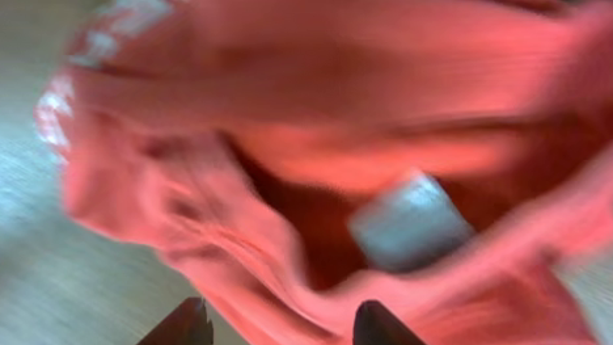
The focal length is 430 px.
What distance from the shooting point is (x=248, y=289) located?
0.572 feet

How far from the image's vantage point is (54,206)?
0.813ft

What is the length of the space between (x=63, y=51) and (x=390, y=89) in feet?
0.65

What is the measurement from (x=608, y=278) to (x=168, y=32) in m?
0.21

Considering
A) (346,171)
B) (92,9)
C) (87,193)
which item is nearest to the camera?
(346,171)

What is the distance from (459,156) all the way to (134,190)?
0.420 ft

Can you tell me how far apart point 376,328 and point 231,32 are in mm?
107

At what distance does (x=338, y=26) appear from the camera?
0.448 feet

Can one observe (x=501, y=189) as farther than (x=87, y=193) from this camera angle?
No

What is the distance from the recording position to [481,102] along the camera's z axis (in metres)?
0.14

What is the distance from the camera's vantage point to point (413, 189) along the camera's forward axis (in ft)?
0.49

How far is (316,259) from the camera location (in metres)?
0.15

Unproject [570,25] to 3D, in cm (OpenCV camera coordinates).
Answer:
(8.0, -4.5, 13.2)

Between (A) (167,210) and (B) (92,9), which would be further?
(B) (92,9)

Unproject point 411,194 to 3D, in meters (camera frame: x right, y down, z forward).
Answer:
(0.036, 0.008, 0.149)

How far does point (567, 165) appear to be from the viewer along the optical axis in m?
0.14

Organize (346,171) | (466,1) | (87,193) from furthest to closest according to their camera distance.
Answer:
(87,193) > (346,171) > (466,1)

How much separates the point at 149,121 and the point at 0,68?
0.17 m

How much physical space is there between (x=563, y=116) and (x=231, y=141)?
0.11 m

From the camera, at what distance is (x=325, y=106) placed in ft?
0.47

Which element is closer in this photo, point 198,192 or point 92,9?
point 198,192

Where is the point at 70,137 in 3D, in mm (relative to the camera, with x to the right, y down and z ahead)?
(-95, -14, 165)

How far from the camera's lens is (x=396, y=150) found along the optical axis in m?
0.15
